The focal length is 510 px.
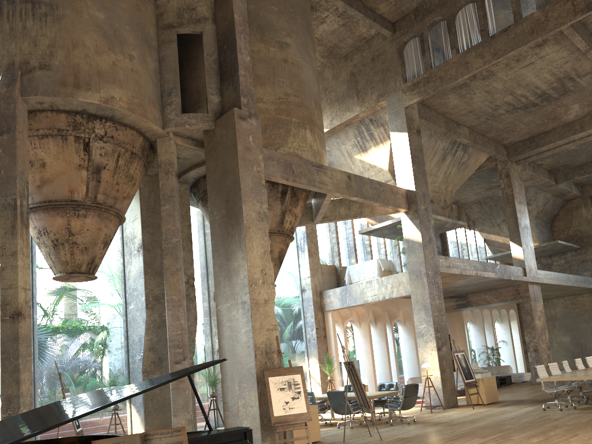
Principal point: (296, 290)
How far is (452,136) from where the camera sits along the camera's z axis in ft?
57.3

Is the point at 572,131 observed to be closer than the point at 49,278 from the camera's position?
Yes

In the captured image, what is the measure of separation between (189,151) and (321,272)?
802 cm

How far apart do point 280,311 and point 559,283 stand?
4108cm

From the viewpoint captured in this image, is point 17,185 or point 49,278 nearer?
point 17,185

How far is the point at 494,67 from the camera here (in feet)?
47.4

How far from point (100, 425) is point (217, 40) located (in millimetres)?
34999

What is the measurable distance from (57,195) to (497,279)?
14208mm

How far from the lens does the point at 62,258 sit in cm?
962

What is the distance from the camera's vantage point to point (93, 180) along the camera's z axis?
9.45 meters

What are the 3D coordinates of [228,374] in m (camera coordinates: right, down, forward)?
(-1.26, 1.56, 9.48)

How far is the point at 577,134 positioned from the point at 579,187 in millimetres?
9137

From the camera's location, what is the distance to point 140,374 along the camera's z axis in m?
11.6

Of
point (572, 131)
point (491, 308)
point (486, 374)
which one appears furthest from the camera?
point (486, 374)

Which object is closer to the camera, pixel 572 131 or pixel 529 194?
pixel 572 131

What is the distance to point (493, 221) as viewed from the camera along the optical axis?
2605 cm

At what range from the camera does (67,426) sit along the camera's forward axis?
37536mm

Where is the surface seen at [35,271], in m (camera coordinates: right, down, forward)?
(-18.85, -1.39, 36.77)

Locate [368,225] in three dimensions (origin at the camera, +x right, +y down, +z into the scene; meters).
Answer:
(2.91, -2.63, 20.36)

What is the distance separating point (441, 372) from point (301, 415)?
6.70 metres

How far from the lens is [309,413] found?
28.2 ft

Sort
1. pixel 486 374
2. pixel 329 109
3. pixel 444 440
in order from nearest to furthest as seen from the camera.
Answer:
1. pixel 444 440
2. pixel 329 109
3. pixel 486 374

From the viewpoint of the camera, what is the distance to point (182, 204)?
12657 millimetres
